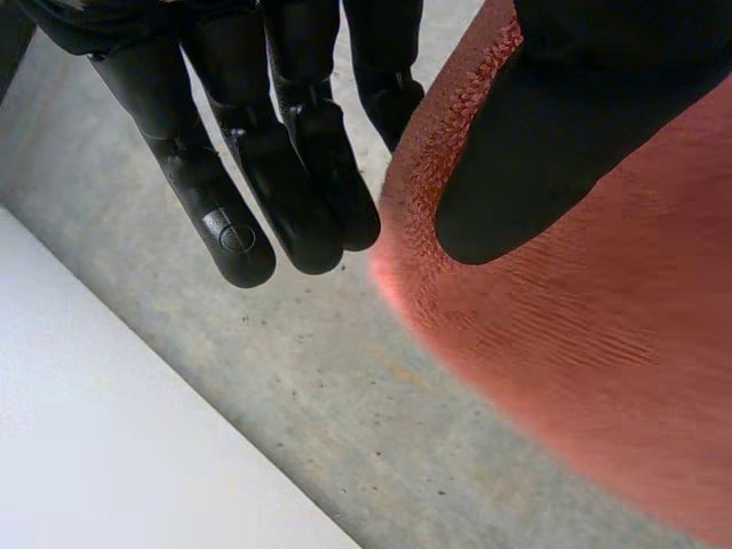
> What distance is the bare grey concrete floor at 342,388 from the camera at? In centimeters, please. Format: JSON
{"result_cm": 62.2}
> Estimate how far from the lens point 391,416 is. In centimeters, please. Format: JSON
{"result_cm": 59.1}
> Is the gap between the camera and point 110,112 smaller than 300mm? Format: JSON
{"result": false}
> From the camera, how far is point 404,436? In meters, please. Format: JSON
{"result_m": 0.581}
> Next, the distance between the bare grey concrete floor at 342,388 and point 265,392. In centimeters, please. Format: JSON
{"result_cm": 12.7}
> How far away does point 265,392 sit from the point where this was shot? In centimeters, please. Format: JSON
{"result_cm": 66.8}
